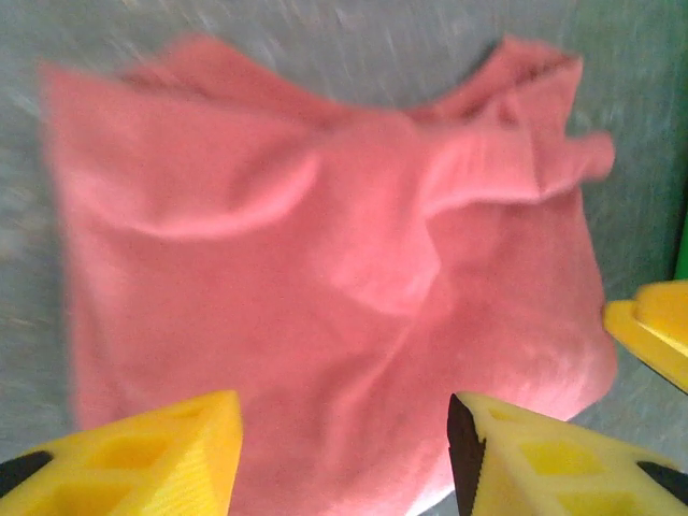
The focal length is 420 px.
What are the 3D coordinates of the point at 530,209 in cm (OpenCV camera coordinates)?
(10.3, -2.7, 22.7)

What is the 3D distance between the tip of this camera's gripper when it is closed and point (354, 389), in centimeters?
9.3

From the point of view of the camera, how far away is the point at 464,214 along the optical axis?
0.698 ft

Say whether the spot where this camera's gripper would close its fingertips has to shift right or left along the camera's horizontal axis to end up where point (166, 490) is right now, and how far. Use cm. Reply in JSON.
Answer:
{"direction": "left", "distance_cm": 2.6}

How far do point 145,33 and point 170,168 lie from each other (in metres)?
0.046

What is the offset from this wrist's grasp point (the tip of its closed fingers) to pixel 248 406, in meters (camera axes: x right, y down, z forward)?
(-0.037, 0.025, 0.076)

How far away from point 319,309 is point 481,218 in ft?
0.324

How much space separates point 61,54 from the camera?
135mm

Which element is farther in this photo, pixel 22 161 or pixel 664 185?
pixel 664 185

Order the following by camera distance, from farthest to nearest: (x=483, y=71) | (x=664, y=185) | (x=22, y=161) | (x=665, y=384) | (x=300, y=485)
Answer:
(x=665, y=384) → (x=664, y=185) → (x=483, y=71) → (x=300, y=485) → (x=22, y=161)

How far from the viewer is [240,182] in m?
0.163

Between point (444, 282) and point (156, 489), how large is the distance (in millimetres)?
169

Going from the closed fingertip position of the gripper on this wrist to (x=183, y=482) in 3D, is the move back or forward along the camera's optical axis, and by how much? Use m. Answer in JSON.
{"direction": "back", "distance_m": 0.027}

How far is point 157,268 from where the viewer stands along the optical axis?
157mm

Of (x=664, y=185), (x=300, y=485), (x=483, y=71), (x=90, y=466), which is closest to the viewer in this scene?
(x=90, y=466)

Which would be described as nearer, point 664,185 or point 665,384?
point 664,185

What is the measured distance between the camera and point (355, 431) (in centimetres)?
18.0

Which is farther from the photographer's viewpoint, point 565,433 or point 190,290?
point 190,290

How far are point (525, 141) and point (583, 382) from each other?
5.17 inches

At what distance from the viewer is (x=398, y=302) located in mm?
190

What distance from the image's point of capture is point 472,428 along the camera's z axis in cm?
7.6

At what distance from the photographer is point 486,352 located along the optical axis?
0.668 ft

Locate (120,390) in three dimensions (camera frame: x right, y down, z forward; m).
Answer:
(-0.081, 0.049, 0.156)

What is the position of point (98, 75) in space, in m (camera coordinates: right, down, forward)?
(-0.081, -0.062, 0.141)

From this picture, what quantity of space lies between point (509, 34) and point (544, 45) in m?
0.030

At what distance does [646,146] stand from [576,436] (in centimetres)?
32.3

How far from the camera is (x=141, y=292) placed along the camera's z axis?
15.5 cm
